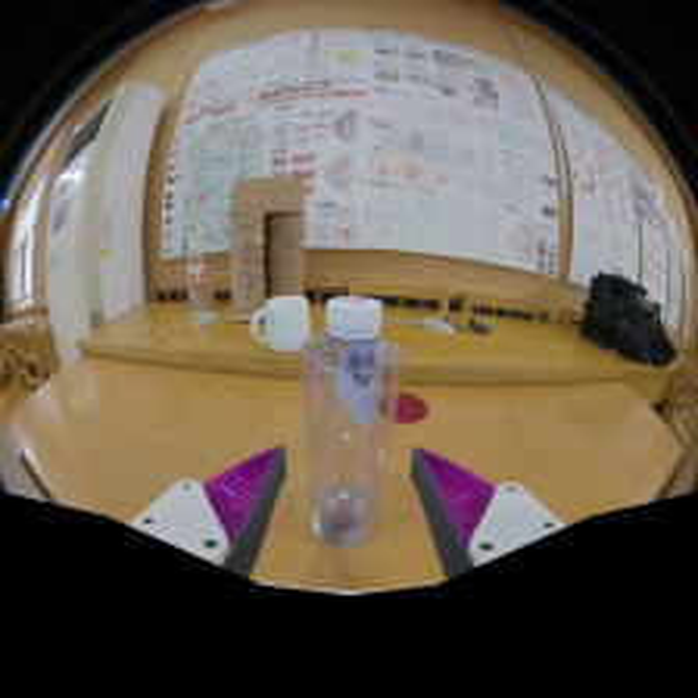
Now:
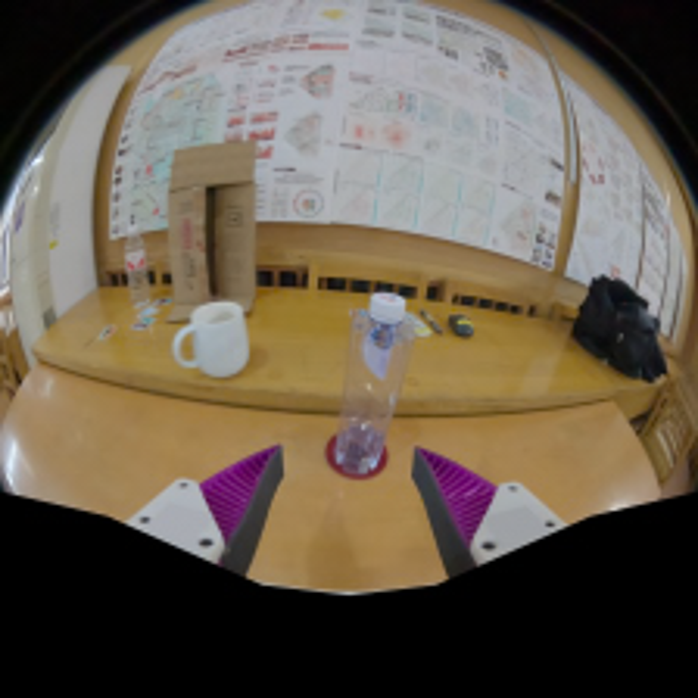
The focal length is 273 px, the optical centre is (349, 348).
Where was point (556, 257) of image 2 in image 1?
[558, 265]
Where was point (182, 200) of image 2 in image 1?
[243, 223]
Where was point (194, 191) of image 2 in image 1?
[255, 215]
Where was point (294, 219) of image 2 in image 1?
[334, 246]
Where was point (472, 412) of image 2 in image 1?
[493, 382]
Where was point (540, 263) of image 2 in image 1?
[545, 272]
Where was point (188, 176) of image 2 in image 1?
[248, 202]
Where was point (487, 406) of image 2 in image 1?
[506, 376]
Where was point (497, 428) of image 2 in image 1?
[516, 394]
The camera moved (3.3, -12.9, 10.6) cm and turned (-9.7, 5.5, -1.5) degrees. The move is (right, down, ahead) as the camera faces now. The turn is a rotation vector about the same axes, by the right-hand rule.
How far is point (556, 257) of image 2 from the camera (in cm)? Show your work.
In image 1: (558, 265)
Lens distortion: too large to triangulate
Estimated depth ≈ 77.3 cm
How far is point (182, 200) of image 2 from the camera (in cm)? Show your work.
In image 1: (243, 223)
Lens distortion: too large to triangulate
Estimated depth ≈ 46.3 cm
